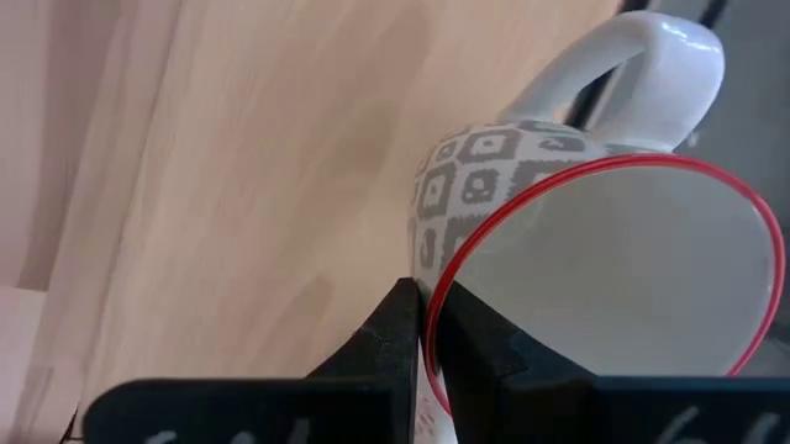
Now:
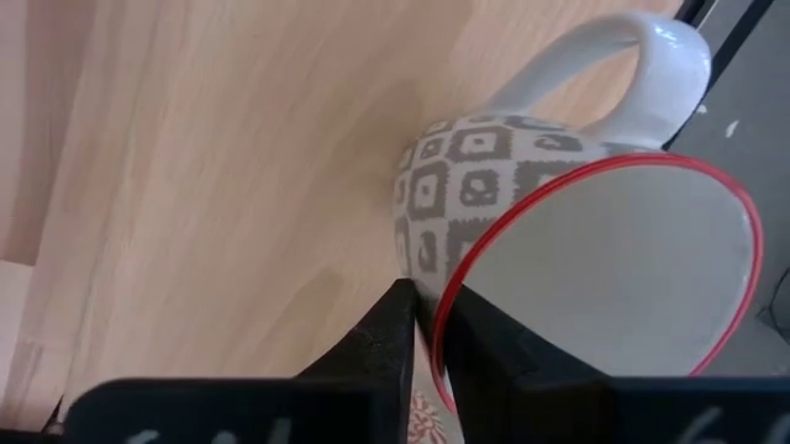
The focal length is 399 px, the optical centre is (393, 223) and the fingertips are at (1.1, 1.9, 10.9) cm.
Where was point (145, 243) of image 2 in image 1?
[155, 258]
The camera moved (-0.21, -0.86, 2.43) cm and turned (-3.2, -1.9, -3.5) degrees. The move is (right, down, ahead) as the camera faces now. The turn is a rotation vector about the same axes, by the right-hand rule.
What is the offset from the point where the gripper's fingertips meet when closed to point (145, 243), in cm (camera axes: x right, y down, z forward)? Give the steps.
In image 1: (155, 258)
Lens distortion: small
With the camera's turn undone = (155, 258) rotated by (3.2, 1.9, 3.5) degrees = (172, 221)
Disparity in x = 172 - 145 = 27 px
Pixels from centre = 172 - 393 = -221 px
Depth = (focal length * move right - pixels from centre * move ahead) / disparity = (399 * (-0.21) - (-221) * 2.43) / 27 = (-83.79 - (-537.03)) / 27 = 453.24 / 27 = 16.8 cm
Right of the camera: about -10.6 cm
Down from the camera: about 0.9 cm
Offset = (right, down, depth) - fingertips = (-10.6, 0.9, 16.8) - (1.1, 1.9, 10.9) = (-11.7, -1.0, 5.9) cm
Between the fingers? no
